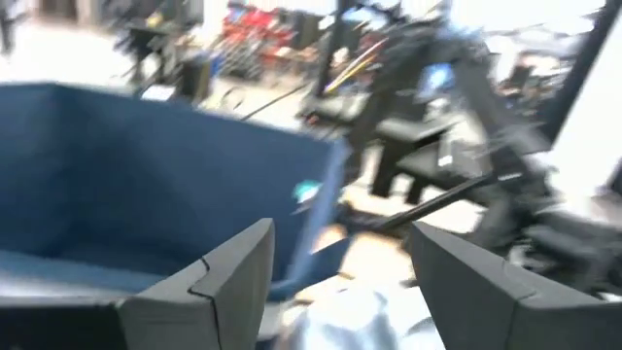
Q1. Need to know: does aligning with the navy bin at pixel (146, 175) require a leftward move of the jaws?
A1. Yes.

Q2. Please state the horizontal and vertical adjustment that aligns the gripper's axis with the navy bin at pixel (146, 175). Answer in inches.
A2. 9.5 inches left, 3.5 inches down.

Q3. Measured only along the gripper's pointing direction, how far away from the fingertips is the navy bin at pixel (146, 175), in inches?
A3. Around 12.1 inches.

